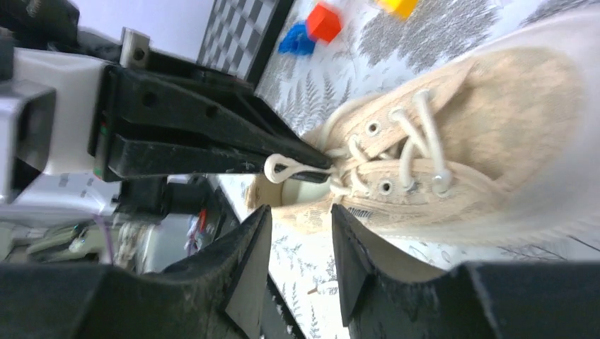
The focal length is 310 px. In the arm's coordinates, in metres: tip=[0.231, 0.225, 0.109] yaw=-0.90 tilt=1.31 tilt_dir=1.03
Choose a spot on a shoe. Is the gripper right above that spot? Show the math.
Shoe: at (490, 183)
Going straight down, the gripper lands at: (423, 221)
Error right in the picture: about 0.064 m
Error up in the picture: about 0.009 m
Picture right, in the arm's axes = (cos(yaw), sin(yaw)) = (cos(-0.90), sin(-0.90)) = (0.622, -0.783)
Picture up, in the arm's axes = (-sin(yaw), cos(yaw)) = (0.783, 0.622)
Move = error right * picture right + error up * picture up = 0.064 * (0.622, -0.783) + 0.009 * (0.783, 0.622) = (0.047, -0.045) m
New position = tip + move = (0.231, 0.225) + (0.047, -0.045) = (0.278, 0.180) m
Length of the move = sqrt(0.047^2 + (-0.045)^2) = 0.065 m
Lined up (within 0.02 m)? 0.065 >= 0.02, so no
